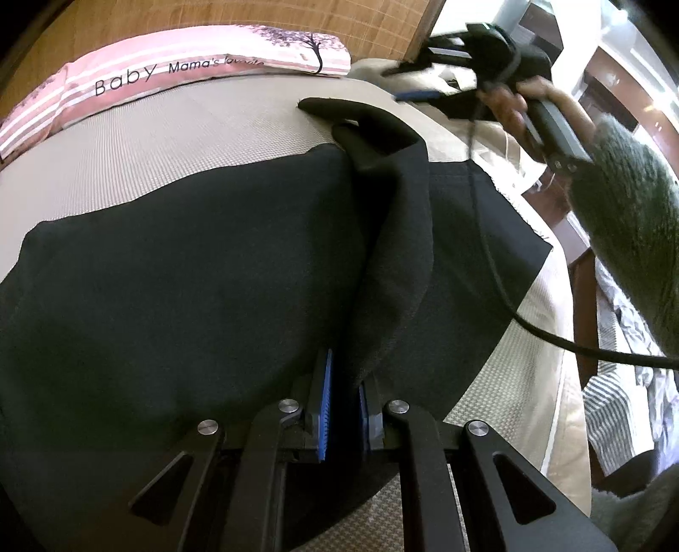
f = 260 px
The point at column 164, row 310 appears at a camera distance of 10.5 cm.
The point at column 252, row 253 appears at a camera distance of 13.8 cm.
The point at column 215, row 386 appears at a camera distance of 9.8 cm.
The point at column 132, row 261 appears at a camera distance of 10.7 cm.
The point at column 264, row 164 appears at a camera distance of 17.1 cm.
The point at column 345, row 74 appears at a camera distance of 41.8 cm.
